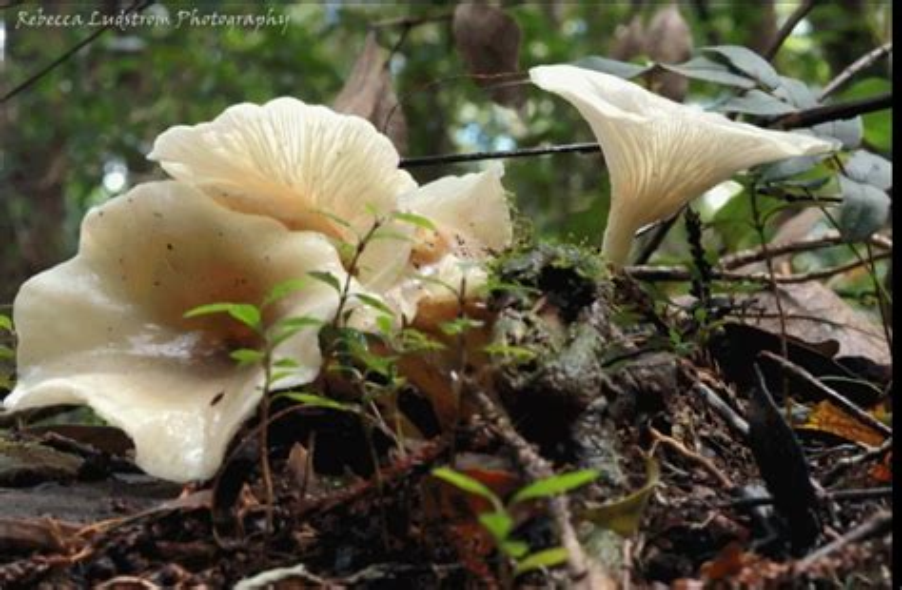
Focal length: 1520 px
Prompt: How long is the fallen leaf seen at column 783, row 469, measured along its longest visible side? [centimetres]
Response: Approximately 4.4 centimetres.

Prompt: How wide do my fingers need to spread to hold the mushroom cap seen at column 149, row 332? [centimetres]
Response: The mushroom cap seen at column 149, row 332: about 10.2 centimetres.

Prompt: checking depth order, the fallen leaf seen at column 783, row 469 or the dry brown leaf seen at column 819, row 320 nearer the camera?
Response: Closer: the fallen leaf

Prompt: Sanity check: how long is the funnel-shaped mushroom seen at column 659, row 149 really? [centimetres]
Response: 9.1 centimetres or so.

